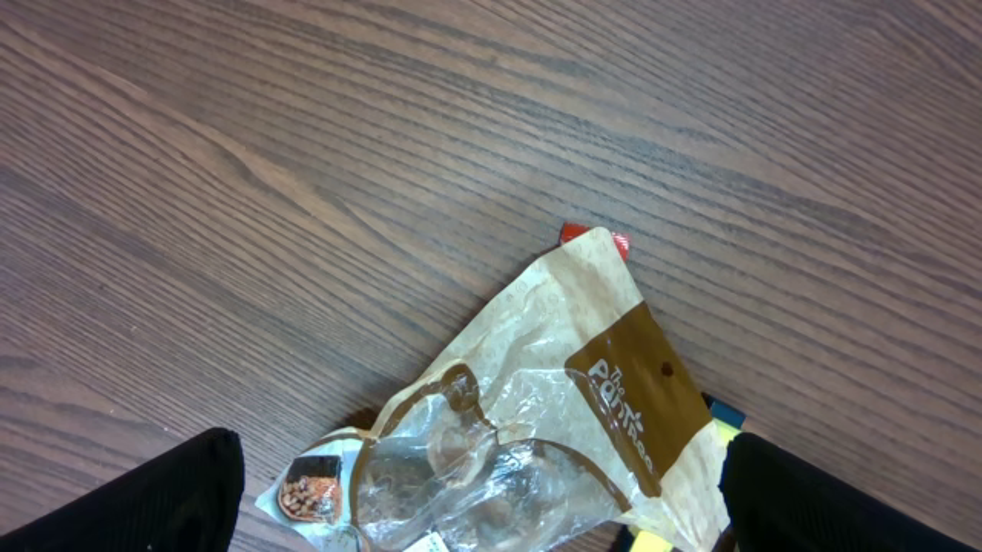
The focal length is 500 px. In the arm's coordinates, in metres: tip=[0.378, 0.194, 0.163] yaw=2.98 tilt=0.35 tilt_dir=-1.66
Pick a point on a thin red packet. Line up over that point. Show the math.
Thin red packet: pixel (574, 230)
Spot straight below the gripper: (496, 324)
Offset right in the image ~ 0.039 m
Offset up in the image ~ 0.044 m
Image right, in the arm's axes = (cos(yaw), sin(yaw)) = (cos(2.98), sin(2.98)) = (-0.987, 0.161)
Image up, in the arm's axes = (-sin(yaw), cos(yaw)) = (-0.161, -0.987)
Move = offset right * image right + offset up * image up = 0.039 * (-0.987, 0.161) + 0.044 * (-0.161, -0.987) = (-0.046, -0.037) m
New position = tip + move = (0.378, 0.194) + (-0.046, -0.037) = (0.332, 0.157) m
Distance to move = sqrt((-0.046)**2 + (-0.037)**2) = 0.059 m
Lined up before the move (within 0.02 m)? 0.059 >= 0.02, so no
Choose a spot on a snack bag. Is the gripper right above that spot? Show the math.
Snack bag: pixel (547, 437)
Spot straight below the gripper: (496, 324)
Offset right in the image ~ 0.023 m
Offset up in the image ~ -0.051 m
Image right, in the arm's axes = (cos(yaw), sin(yaw)) = (cos(2.98), sin(2.98)) = (-0.987, 0.161)
Image up, in the arm's axes = (-sin(yaw), cos(yaw)) = (-0.161, -0.987)
Move = offset right * image right + offset up * image up = 0.023 * (-0.987, 0.161) + (-0.051) * (-0.161, -0.987) = (-0.014, 0.054) m
New position = tip + move = (0.378, 0.194) + (-0.014, 0.054) = (0.364, 0.248) m
Distance to move = sqrt((-0.014)**2 + 0.054**2) = 0.056 m
Lined up (within 0.02 m)? 0.056 >= 0.02, so no
